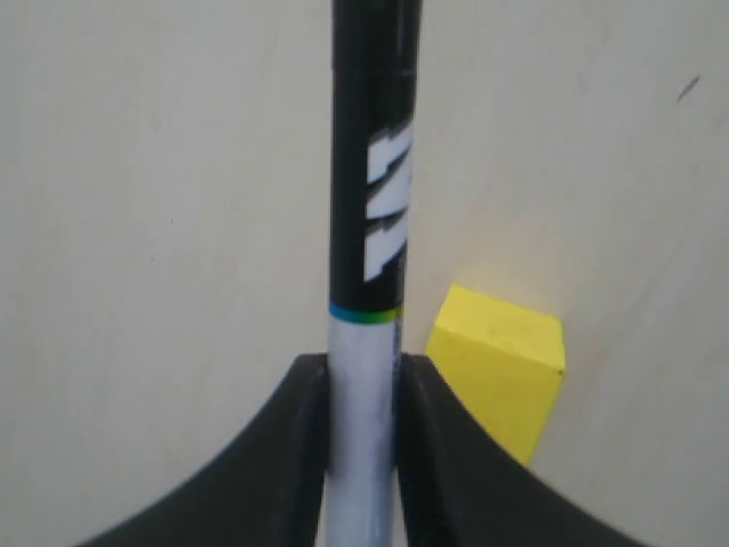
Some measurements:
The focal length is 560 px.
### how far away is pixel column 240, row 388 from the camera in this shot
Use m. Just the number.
0.376

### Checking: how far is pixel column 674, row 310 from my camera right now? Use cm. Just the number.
28.0

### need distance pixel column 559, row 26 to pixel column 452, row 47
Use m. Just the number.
0.051

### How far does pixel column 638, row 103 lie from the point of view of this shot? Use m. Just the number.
0.264

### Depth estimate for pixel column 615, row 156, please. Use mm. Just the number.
272

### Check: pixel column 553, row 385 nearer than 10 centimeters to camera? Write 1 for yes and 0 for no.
0

